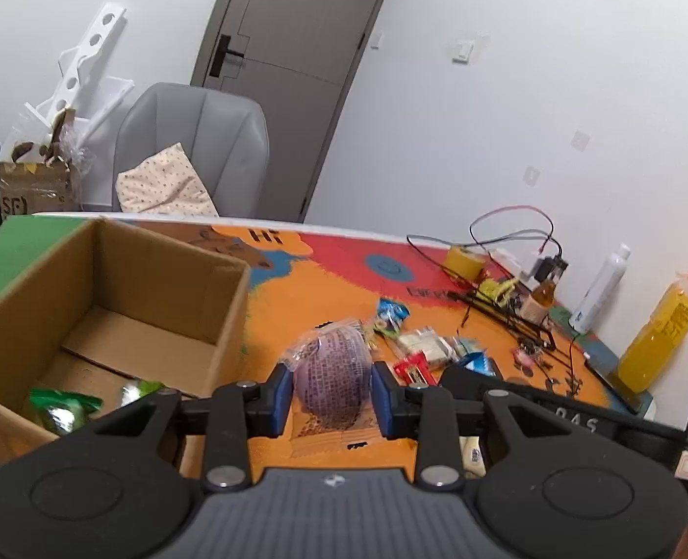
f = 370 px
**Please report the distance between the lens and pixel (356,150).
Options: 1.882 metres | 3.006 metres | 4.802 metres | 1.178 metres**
1.882 metres

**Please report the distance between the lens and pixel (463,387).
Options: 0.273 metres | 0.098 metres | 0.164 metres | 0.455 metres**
0.164 metres

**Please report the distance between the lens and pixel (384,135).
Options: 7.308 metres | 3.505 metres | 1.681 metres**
1.681 metres

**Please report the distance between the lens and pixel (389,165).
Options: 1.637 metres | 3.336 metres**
1.637 metres

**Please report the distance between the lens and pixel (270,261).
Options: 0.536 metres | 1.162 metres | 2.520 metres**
0.536 metres

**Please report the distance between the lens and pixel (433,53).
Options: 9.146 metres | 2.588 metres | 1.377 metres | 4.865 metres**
1.377 metres

